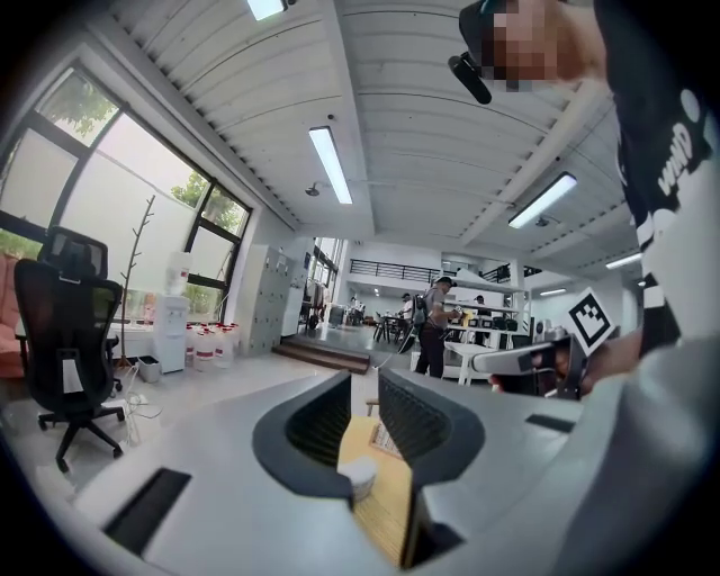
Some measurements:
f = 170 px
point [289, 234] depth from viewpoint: 3.83 m
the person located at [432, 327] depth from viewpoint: 2.17 m
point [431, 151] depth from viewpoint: 1.57 m
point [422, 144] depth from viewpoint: 1.51 m
